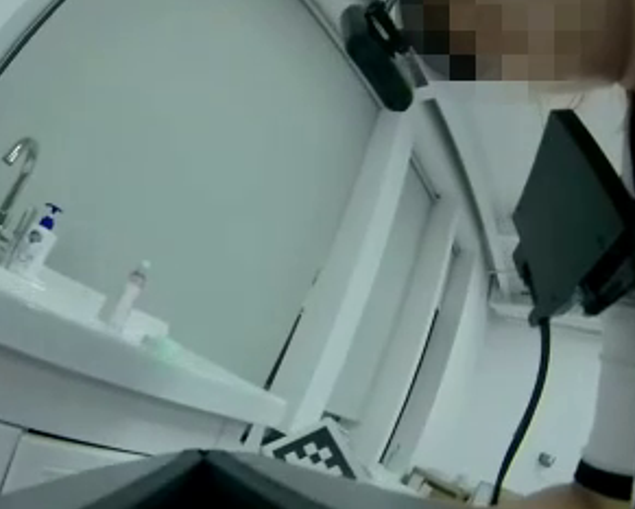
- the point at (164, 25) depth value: 1008 mm
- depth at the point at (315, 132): 1676 mm
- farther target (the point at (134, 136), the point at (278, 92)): the point at (278, 92)
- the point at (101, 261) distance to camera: 892 mm
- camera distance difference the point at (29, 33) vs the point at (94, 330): 358 mm
